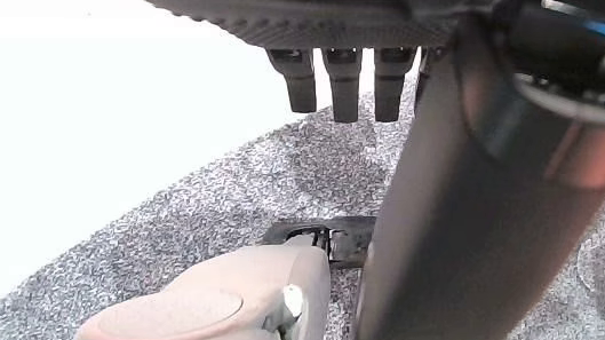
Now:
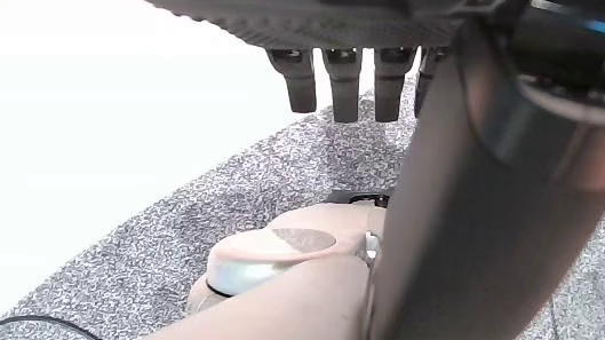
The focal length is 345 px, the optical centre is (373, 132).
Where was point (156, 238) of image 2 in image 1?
[72, 288]
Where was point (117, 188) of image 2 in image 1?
[27, 233]
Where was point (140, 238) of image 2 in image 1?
[54, 289]
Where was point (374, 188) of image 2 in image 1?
[318, 218]
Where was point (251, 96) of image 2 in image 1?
[181, 125]
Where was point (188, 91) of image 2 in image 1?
[109, 121]
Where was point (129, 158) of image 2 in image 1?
[41, 199]
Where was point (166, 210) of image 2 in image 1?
[84, 255]
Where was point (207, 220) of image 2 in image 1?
[130, 265]
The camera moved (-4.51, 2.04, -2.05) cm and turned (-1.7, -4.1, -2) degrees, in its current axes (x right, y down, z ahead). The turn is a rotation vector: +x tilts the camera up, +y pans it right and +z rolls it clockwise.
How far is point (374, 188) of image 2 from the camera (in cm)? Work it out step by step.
In image 1: (318, 218)
Lens distortion: small
Corrected for the turn = (318, 218) rotated by (1.7, 4.1, 2) degrees = (341, 205)
Shift in x = 341 − 374 = -33 px
Pixels from centre = 341 − 373 = -32 px
Depth = (focal length × move right − pixels from centre × move ahead) ÷ shift = (345 × (-4.51) − (-32) × (-2.05)) ÷ (-33) = (-1555.95 − 65.6) ÷ (-33) = -1621.55 ÷ (-33) = 49.1 cm
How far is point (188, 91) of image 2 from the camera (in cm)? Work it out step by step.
In image 1: (109, 121)
Lens distortion: small
Corrected for the turn = (109, 121) rotated by (1.7, 4.1, 2) degrees = (146, 103)
Shift in x = 146 − 188 = -42 px
Pixels from centre = 146 − 373 = -227 px
Depth = (focal length × move right − pixels from centre × move ahead) ÷ shift = (345 × (-4.51) − (-227) × (-2.05)) ÷ (-42) = (-1555.95 − 465.35) ÷ (-42) = -2021.3 ÷ (-42) = 48.1 cm
